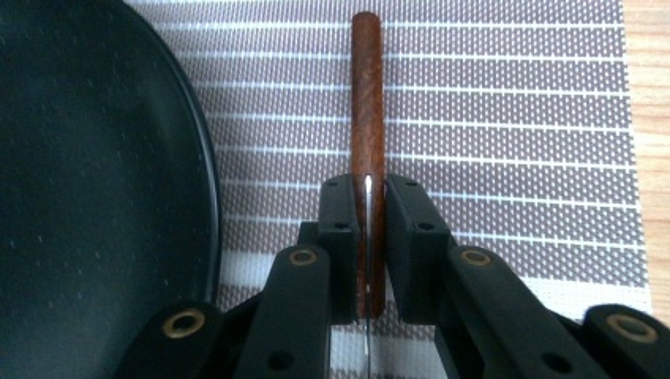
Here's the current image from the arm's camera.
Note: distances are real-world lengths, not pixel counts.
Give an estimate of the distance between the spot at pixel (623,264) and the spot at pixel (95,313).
It's about 16.9 cm.
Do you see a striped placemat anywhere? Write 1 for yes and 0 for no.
1
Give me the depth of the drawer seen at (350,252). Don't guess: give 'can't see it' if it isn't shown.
can't see it
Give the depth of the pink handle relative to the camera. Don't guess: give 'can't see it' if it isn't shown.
can't see it
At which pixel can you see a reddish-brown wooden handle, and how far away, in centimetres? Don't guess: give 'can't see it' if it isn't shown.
(367,119), 9.4 cm
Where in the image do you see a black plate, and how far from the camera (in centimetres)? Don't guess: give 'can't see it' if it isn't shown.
(95,196), 12.0 cm
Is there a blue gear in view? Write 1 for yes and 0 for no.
0
